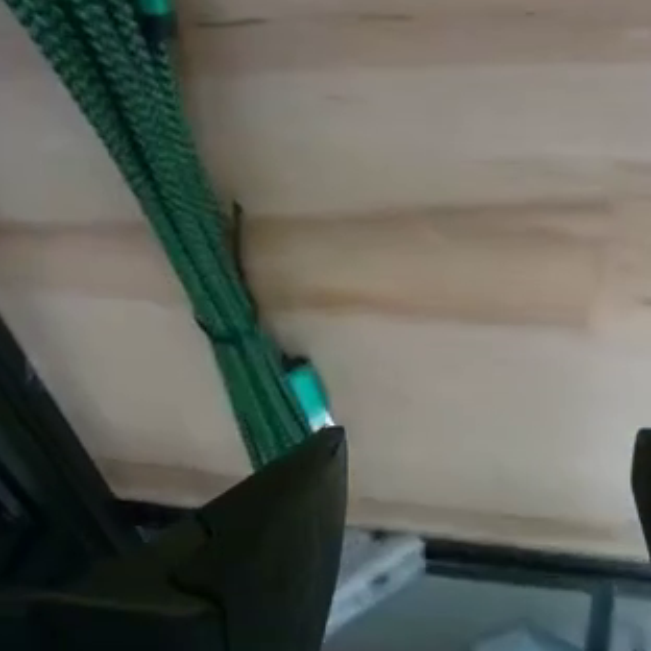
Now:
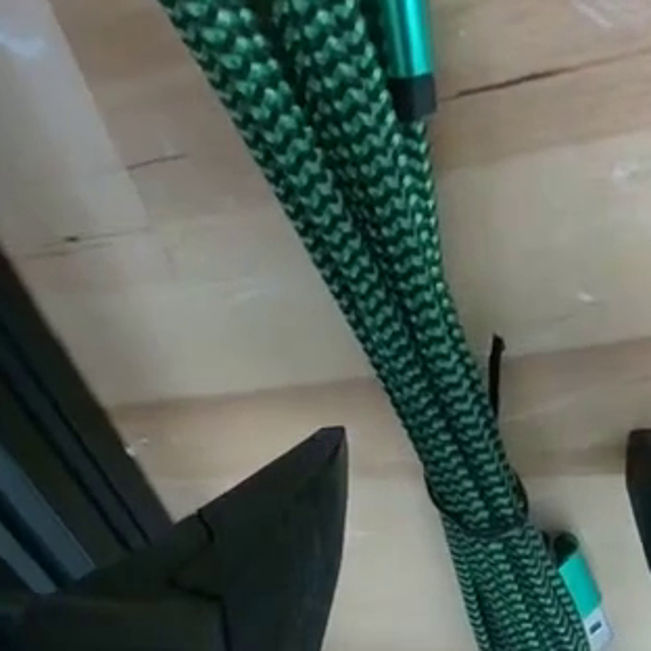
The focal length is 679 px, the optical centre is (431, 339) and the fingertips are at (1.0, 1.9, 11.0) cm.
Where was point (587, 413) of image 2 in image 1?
[305, 264]
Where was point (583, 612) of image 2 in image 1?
[310, 413]
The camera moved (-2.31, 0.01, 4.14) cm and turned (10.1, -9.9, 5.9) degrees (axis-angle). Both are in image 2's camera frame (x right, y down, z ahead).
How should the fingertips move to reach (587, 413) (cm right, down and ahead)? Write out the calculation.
Match in image 1: (305, 264)
Lens distortion: small
Corrected for the turn = (305, 264) rotated by (-10.1, 9.9, -5.9) degrees = (423, 392)
Disparity in x = 423 - 587 = -164 px
Pixels from centre = 423 - 431 = -8 px
Depth = (focal length * move right - pixels from centre * move ahead) / disparity = (679 * (-2.31) - (-8) * 4.14) / (-164) = (-1568.49 - (-33.12)) / (-164) = -1535.37 / (-164) = 9.4 cm
Right of the camera = (x - centre x) * depth / focal length = (587 - 431) * 9.4 / 679 = 2.2 cm
Down from the camera = (y - centre y) * depth / focal length = (413 - 339) * 9.4 / 679 = 1.0 cm
Offset = (right, down, depth) - fingertips = (2.2, 1.0, 9.4) - (1.0, 1.9, 11.0) = (1.2, -0.9, -1.6) cm
Between the fingers? maybe
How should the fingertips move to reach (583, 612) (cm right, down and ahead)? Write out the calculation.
Match in image 1: (310, 413)
Lens distortion: small
Corrected for the turn = (310, 413) rotated by (-10.1, 9.9, -5.9) degrees = (441, 542)
Disparity in x = 441 - 583 = -142 px
Pixels from centre = 441 - 431 = 10 px
Depth = (focal length * move right - pixels from centre * move ahead) / disparity = (679 * (-2.31) - 10 * 4.14) / (-142) = (-1568.49 - 41.4) / (-142) = -1609.89 / (-142) = 11.3 cm
Right of the camera = (x - centre x) * depth / focal length = (583 - 431) * 11.3 / 679 = 2.5 cm
Down from the camera = (y - centre y) * depth / focal length = (612 - 339) * 11.3 / 679 = 4.5 cm
Offset = (right, down, depth) - fingertips = (2.5, 4.5, 11.3) - (1.0, 1.9, 11.0) = (1.5, 2.6, 0.3) cm
Between the fingers? no
